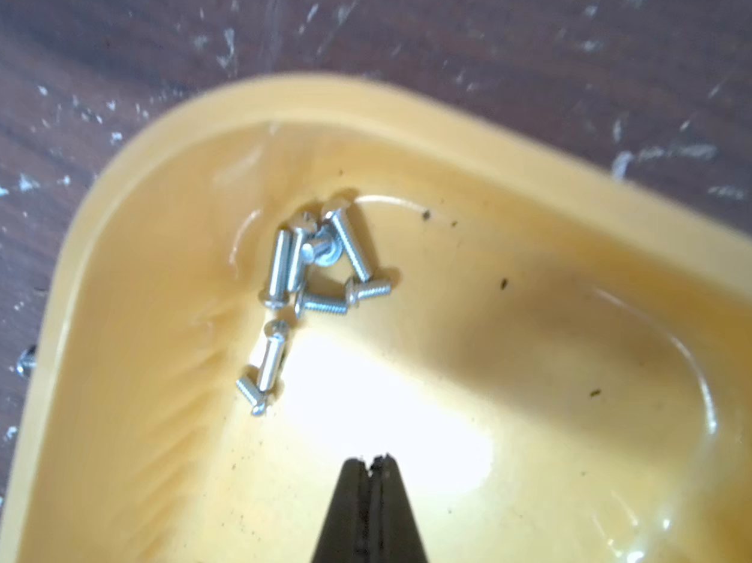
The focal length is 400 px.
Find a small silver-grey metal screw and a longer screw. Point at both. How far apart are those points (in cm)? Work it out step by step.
Small silver-grey metal screw: pixel (338, 207), depth ≈ 12.2 cm
Longer screw: pixel (274, 329), depth ≈ 13.3 cm
Gap in the image plane ≈ 4.2 cm
Depth gap = 13.3 - 12.2 = 1.1 cm
Straight-line distance = √(gap in the image plane² + depth gap²) = √(4.2² + 1.1²) = 4.3 cm
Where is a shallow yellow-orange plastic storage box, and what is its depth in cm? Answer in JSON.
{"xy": [650, 411], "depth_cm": 11.4}
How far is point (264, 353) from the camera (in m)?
0.14
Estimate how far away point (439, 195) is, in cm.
11.6
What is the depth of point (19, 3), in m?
0.14
